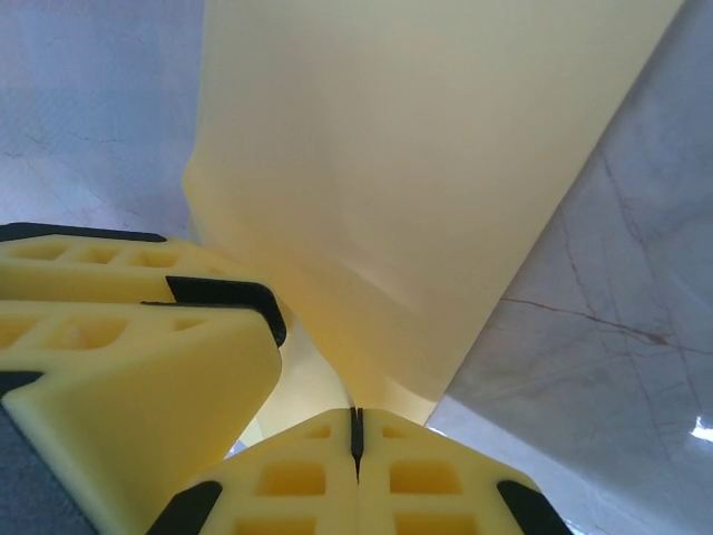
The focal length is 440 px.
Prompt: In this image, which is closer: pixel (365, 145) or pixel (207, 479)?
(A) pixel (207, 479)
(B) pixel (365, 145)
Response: A

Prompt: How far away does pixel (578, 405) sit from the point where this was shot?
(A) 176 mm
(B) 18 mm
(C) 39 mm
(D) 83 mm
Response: D

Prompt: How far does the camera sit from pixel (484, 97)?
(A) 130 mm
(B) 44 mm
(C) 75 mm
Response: C

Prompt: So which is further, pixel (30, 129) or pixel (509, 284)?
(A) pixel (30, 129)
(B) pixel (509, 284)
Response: A

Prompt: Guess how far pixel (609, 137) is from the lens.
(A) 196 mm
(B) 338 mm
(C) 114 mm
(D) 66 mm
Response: D

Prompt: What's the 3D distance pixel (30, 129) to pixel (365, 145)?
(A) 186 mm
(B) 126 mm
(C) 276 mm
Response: A

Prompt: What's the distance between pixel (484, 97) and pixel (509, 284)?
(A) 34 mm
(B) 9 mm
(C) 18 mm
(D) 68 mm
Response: A

